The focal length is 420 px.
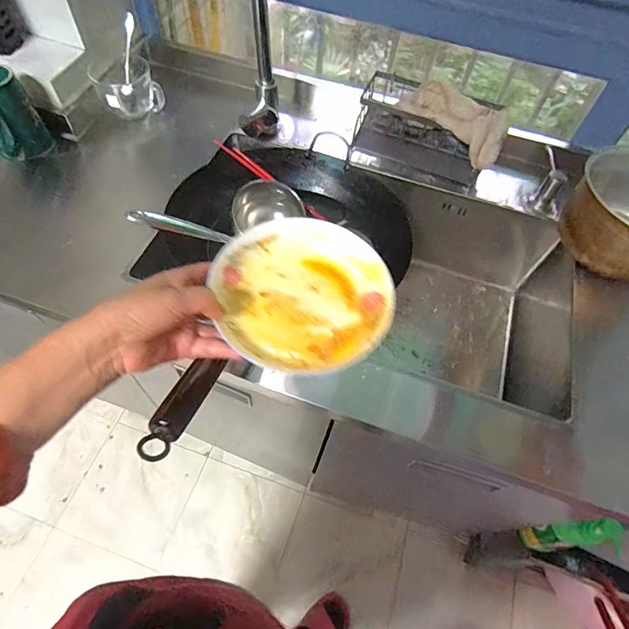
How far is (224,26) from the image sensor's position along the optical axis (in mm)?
1213

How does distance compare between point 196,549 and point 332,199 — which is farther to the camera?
point 196,549

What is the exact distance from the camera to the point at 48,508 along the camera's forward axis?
1147mm

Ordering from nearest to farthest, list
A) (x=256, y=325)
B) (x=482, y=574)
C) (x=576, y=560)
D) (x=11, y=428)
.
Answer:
(x=11, y=428), (x=256, y=325), (x=576, y=560), (x=482, y=574)

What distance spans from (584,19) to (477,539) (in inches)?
46.44

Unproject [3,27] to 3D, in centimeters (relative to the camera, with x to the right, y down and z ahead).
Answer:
(-52.4, -48.3, 70.7)

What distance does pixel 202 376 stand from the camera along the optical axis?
433 millimetres

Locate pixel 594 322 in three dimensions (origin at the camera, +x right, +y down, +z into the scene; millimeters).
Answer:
(486, 15, 729)

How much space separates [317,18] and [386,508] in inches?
59.18

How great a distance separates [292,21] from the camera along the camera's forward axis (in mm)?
1310

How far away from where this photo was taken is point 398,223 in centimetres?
80.4

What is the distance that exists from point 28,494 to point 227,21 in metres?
1.446

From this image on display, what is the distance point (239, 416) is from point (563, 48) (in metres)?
1.142

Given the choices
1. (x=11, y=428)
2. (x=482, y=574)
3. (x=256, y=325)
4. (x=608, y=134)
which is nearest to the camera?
(x=11, y=428)

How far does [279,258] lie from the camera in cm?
43.0

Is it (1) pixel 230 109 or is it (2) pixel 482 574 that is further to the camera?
(2) pixel 482 574

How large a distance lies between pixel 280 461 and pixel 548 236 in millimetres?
937

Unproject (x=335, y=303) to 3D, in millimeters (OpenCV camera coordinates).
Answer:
(21, -11, 419)

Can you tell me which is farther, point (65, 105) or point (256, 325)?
point (65, 105)

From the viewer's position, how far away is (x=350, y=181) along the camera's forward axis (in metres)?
0.782

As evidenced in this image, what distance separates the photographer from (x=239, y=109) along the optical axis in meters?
0.892

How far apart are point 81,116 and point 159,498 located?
97.4 centimetres

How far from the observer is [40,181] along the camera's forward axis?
77.9cm
